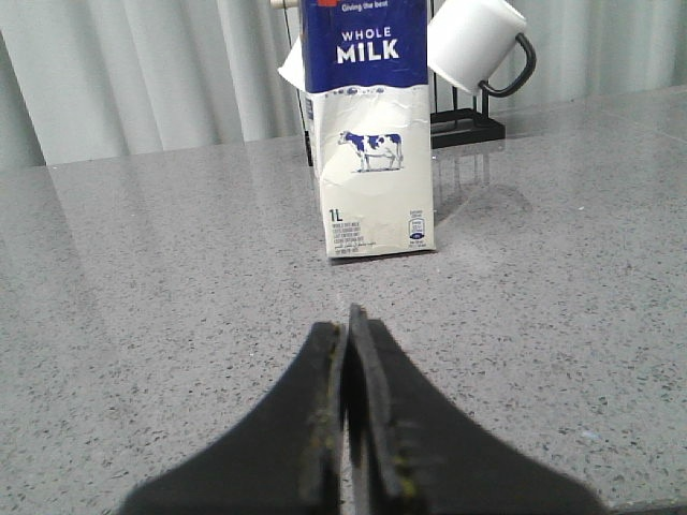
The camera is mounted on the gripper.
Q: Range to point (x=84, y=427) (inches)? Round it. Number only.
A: 9
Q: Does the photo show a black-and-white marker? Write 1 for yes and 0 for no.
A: 0
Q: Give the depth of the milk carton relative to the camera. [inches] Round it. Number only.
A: 13
